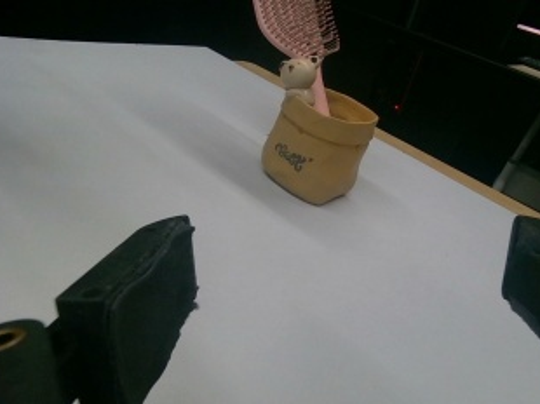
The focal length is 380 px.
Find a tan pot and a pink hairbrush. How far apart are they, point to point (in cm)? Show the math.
Tan pot: at (314, 147), depth ≈ 29.2 cm
Pink hairbrush: at (295, 21), depth ≈ 31.2 cm
Difference across the image ≈ 10.9 cm
Depth difference = 31.2 − 29.2 = 2.0 cm
Distance = √(difference across the image² + depth difference²) = √(10.9² + 2.0²) = 11.1 cm
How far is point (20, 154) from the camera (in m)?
0.27
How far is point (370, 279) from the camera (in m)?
0.26
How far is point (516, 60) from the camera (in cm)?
142.4
